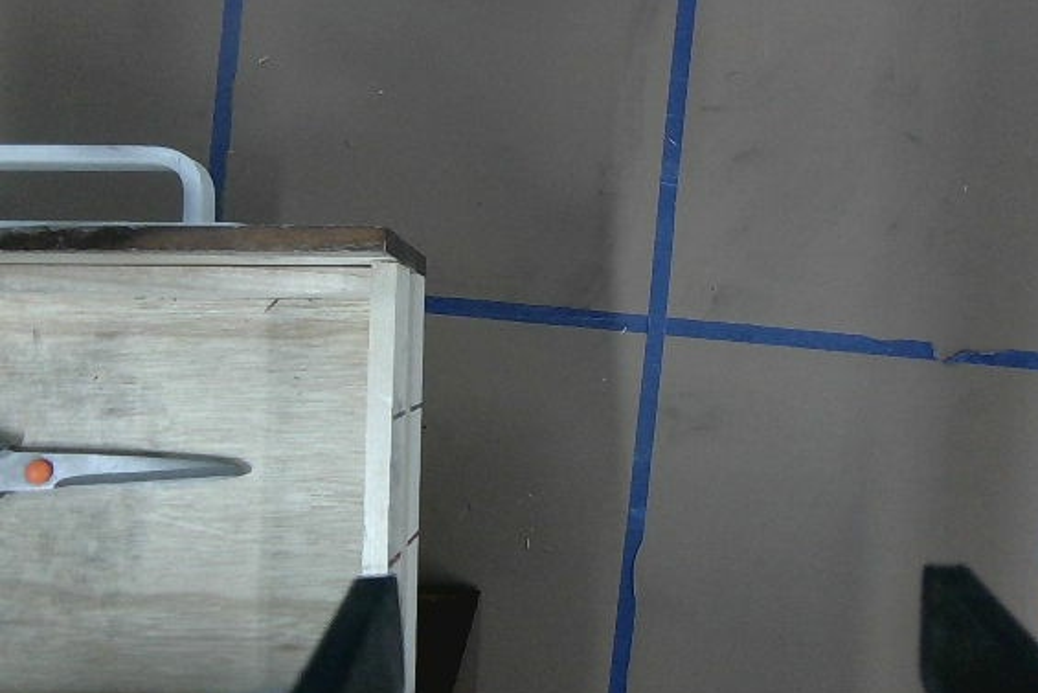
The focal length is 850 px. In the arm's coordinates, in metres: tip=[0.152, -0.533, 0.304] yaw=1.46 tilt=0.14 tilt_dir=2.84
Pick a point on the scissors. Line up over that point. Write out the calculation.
Scissors: at (26, 469)
Where the gripper would land: (605, 401)
Gap right in the image ≈ -0.237 m
Gap up in the image ≈ -0.006 m
Image right, in the arm's axes = (cos(yaw), sin(yaw)) = (cos(1.46), sin(1.46)) = (0.111, 0.994)
Image up, in the arm's axes = (-sin(yaw), cos(yaw)) = (-0.994, 0.111)
Move = gap right · image right + gap up · image up = -0.237 · (0.111, 0.994) + (-0.006) · (-0.994, 0.111) = (-0.020, -0.236) m
Goal = tip + move = (0.152, -0.533) + (-0.020, -0.236) = (0.132, -0.769) m
Length of the move = √((-0.020)² + (-0.236)²) = 0.237 m
Already lined up (within 0.02 m)? 0.237 ≥ 0.02, so no
